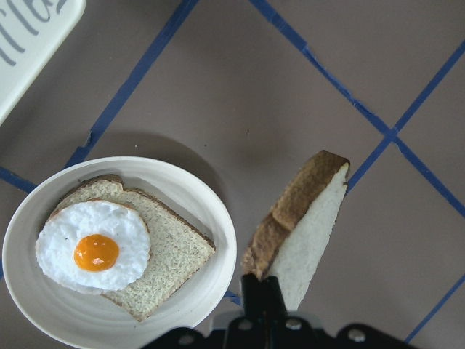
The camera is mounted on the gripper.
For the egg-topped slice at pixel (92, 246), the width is 9.2 cm.
